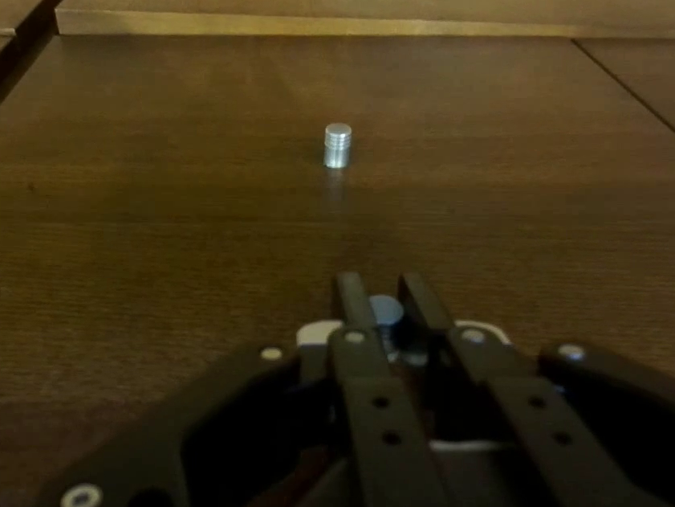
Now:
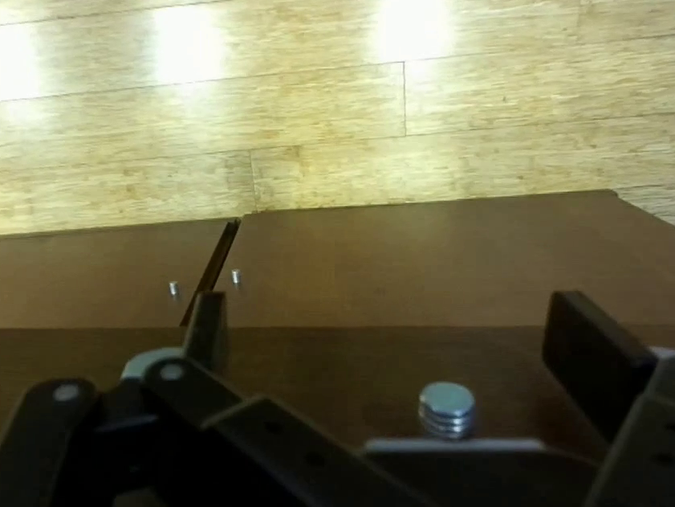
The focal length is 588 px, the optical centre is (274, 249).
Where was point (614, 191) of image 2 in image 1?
out of view
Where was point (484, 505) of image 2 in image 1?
on the gripper
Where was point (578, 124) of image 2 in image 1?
out of view
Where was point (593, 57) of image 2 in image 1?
out of view
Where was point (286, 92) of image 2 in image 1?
out of view
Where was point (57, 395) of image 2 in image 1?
on the gripper
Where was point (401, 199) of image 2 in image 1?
out of view
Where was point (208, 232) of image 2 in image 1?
out of view
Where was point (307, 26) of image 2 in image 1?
out of view
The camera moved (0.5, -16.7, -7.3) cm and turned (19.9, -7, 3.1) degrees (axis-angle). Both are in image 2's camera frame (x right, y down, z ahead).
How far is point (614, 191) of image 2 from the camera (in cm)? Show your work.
Same point in image 1: out of view, so can't triangulate
Depth ≈ 116.3 cm
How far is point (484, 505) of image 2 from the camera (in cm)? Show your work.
Same point in image 1: it moves with the camera, so can't triangulate
Depth ≈ 8.4 cm
